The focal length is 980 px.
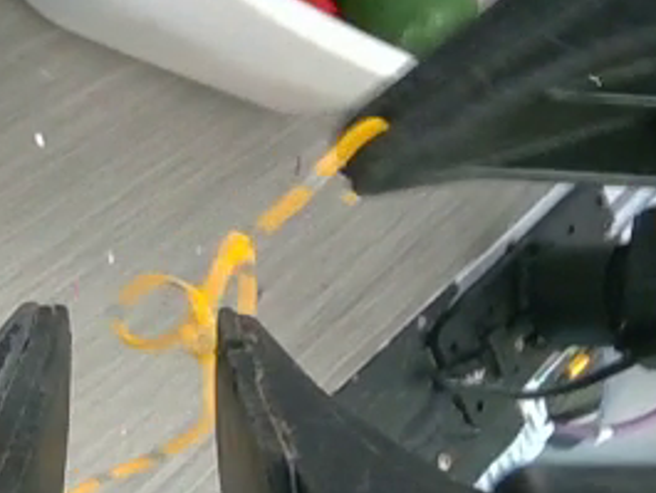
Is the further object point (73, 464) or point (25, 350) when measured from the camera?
point (73, 464)

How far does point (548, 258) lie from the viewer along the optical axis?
1.997 ft

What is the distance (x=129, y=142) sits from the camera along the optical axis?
1.444 ft

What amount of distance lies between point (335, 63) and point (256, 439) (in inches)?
11.16

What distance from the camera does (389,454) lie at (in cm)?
8.9

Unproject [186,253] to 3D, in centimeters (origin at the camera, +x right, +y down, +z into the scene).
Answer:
(-6.7, 0.3, 46.0)

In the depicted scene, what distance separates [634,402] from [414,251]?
239mm

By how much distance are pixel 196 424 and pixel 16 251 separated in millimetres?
123

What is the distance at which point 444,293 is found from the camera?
58.6 centimetres

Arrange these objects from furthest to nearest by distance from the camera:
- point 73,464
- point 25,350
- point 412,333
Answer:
point 412,333, point 73,464, point 25,350

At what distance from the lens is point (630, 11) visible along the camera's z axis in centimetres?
16.7

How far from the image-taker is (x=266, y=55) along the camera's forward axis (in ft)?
1.230

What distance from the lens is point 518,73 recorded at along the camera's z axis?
17.0 cm

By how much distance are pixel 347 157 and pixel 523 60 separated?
3.4cm

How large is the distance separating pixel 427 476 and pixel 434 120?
10.0cm

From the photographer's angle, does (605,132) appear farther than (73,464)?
No

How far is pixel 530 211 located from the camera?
0.653 m

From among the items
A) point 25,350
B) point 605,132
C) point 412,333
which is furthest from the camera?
point 412,333

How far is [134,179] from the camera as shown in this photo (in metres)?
0.440

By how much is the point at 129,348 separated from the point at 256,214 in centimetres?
10.0

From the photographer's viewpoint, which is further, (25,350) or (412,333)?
(412,333)

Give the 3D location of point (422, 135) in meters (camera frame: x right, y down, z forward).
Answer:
(0.016, -0.019, 0.174)

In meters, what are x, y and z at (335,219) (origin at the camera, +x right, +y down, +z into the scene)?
(0.003, -0.015, 0.529)
